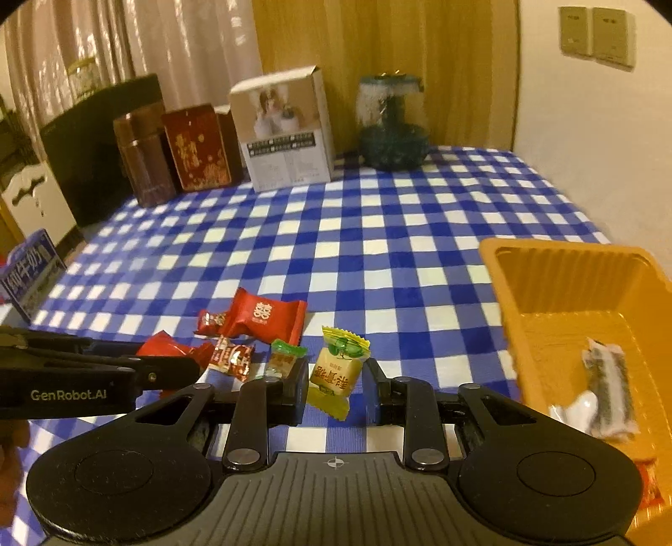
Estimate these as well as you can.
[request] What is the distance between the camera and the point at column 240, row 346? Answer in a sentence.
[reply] As far as I can tell, the point at column 240, row 346 is 9.9 inches from the camera.
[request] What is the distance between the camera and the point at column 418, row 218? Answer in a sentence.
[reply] As far as I can tell, the point at column 418, row 218 is 15.1 inches from the camera.
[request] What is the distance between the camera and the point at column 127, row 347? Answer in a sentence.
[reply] As far as I can tell, the point at column 127, row 347 is 6.9 inches from the camera.
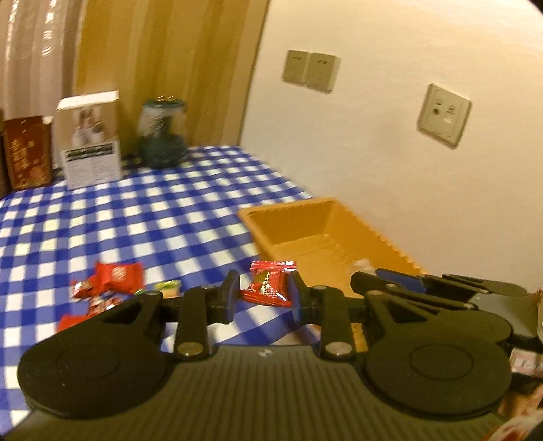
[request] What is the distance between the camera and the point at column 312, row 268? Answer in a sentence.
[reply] As far as I can tell, the point at column 312, row 268 is 15.3 inches from the camera.
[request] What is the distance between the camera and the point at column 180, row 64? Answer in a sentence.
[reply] As far as I can tell, the point at column 180, row 64 is 21.6 inches from the camera.
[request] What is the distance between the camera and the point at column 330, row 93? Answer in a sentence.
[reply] As far as I can tell, the point at column 330, row 93 is 19.7 inches from the camera.
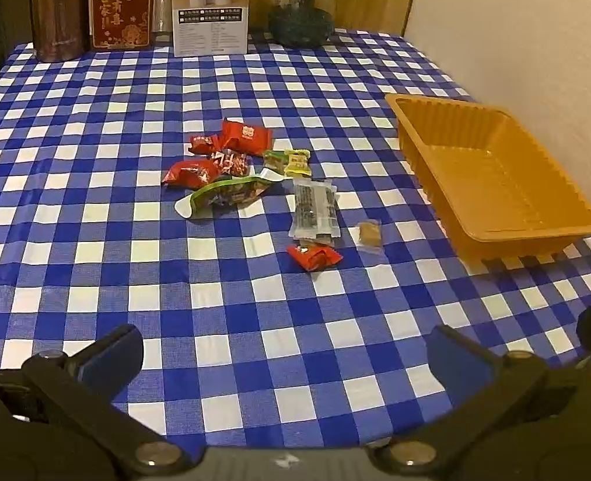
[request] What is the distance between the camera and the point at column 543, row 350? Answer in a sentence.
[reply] As far as I can tell, the point at column 543, row 350 is 14.3 inches from the camera.
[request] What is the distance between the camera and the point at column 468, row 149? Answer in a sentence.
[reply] As far as I can tell, the point at column 468, row 149 is 23.5 inches from the camera.
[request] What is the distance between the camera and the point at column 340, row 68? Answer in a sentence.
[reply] As far as I can tell, the point at column 340, row 68 is 28.9 inches from the camera.
